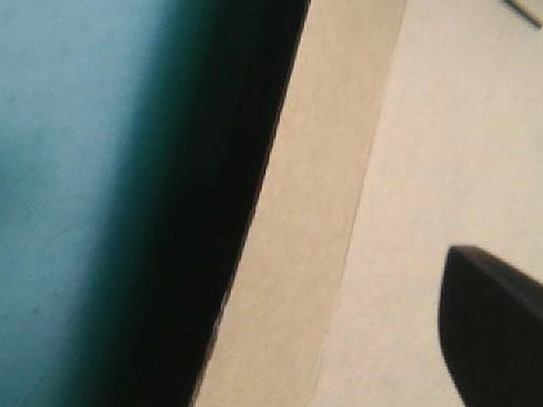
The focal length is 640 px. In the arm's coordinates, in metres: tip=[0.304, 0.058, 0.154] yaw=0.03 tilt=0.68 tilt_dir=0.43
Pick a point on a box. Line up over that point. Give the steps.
Box: at (445, 120)
Going straight down, the gripper lands at: (23, 218)
Offset right in the image ≈ 0.213 m
Offset up in the image ≈ 0.012 m
Image right, in the arm's axes = (cos(yaw), sin(yaw)) = (cos(0.03), sin(0.03)) = (1.000, 0.030)
Image up, in the arm's axes = (-sin(yaw), cos(yaw)) = (-0.030, 1.000)
Move = offset right × image right + offset up × image up = 0.213 × (1.000, 0.030) + 0.012 × (-0.030, 1.000) = (0.213, 0.018) m
Goal = tip + move = (0.304, 0.058) + (0.213, 0.018) = (0.517, 0.076) m
Distance to move = √(0.213² + 0.018²) = 0.214 m
Lined up before the move (within 0.02 m)? 0.214 ≥ 0.02, so no
